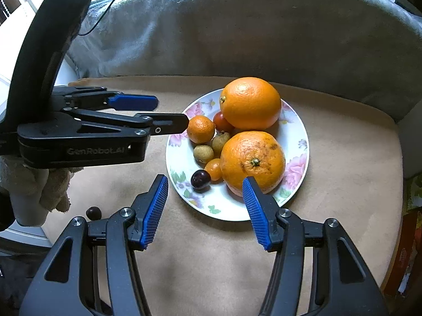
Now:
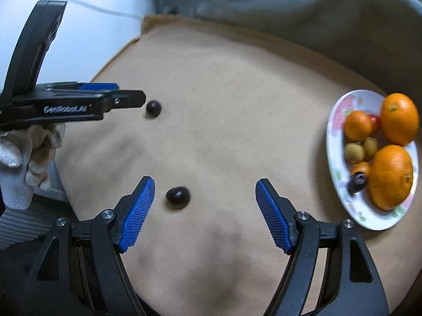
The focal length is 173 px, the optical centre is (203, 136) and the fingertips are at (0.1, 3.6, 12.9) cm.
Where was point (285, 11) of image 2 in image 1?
[137, 55]
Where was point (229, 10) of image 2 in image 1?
[111, 67]
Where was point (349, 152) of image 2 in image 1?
[195, 154]
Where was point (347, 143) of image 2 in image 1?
[195, 146]
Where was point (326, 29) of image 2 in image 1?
[167, 55]
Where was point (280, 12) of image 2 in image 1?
[135, 58]
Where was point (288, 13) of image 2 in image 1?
[139, 55]
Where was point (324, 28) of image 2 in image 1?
[165, 55]
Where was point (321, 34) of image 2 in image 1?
[167, 60]
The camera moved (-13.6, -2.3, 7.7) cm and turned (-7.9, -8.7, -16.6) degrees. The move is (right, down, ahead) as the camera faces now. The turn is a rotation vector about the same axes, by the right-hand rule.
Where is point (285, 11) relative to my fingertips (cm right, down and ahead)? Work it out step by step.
Same point in image 1: (137, 55)
Lens distortion: too large to triangulate
Estimated depth ≈ 16.6 cm
Right of the camera ≈ 11.1 cm
Down from the camera ≈ -16.9 cm
From the fingertips = (right, down, depth) − fingertips = (11.1, -16.9, 16.6) − (0.1, 3.6, 12.9) = (11.0, -20.5, 3.7) cm
Between the fingers? no
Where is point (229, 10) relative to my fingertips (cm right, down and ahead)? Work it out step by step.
Same point in image 1: (111, 67)
Lens distortion: too large to triangulate
Estimated depth ≈ 22.8 cm
Right of the camera ≈ 4.4 cm
Down from the camera ≈ -20.9 cm
From the fingertips = (right, down, depth) − fingertips = (4.4, -20.9, 22.8) − (0.1, 3.6, 12.9) = (4.3, -24.5, 9.9) cm
Between the fingers? no
